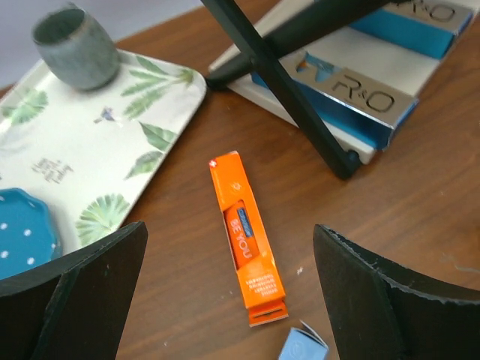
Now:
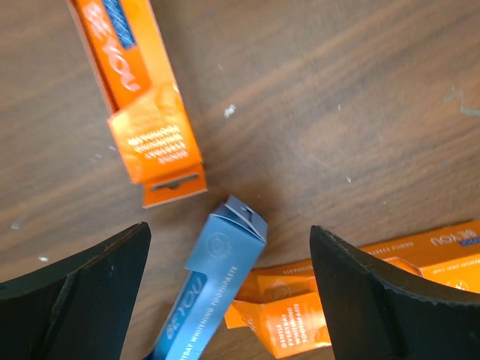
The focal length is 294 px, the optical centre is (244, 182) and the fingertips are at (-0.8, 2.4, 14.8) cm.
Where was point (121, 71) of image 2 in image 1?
[243, 248]
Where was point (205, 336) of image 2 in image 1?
out of view
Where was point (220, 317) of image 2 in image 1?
out of view
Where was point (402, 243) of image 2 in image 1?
out of view
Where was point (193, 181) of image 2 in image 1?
[279, 312]
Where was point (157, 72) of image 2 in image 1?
[262, 247]
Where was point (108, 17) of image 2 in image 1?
[241, 224]
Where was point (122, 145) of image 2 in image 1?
[242, 284]
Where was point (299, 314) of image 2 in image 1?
out of view
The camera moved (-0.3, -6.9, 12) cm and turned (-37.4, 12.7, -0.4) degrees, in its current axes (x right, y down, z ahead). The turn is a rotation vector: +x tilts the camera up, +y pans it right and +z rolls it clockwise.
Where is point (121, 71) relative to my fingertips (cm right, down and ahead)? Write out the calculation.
Same point in image 1: (243, 248)
Lens distortion: small
Without the rotation = (243, 248) rotated by (37.4, -12.7, 0.4) degrees = (172, 44)
Disparity in x = 172 − 121 = 51 px
Pixels from centre = 172 − 244 = -72 px
Depth = (focal length × move right − pixels from centre × move ahead) / disparity = (294 × (-0.3) − (-72) × 12) / 51 = (-88.2 − (-864)) / 51 = 775.8 / 51 = 15.2 cm
Right of the camera = (x − centre x) × depth / focal length = (121 − 244) × 15.2 / 294 = -6.4 cm
Down from the camera = (y − centre y) × depth / focal length = (71 − 182) × 15.2 / 294 = -5.7 cm
From the fingertips = (right, down, depth) − fingertips = (-6.4, -5.7, 15.2) − (-0.8, 2.4, 14.8) = (-5.6, -8.1, 0.4) cm
Between the fingers? no
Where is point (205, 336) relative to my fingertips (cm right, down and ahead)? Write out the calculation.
Same point in image 1: out of view, so can't triangulate
Estimated depth ≈ 15.8 cm
Right of the camera = (x − centre x) × depth / focal length = (205 − 244) × 15.8 / 294 = -2.1 cm
Down from the camera = (y − centre y) × depth / focal length = (336 − 182) × 15.8 / 294 = 8.3 cm
From the fingertips = (right, down, depth) − fingertips = (-2.1, 8.3, 15.8) − (-0.8, 2.4, 14.8) = (-1.3, 5.9, 1.0) cm
Between the fingers? no
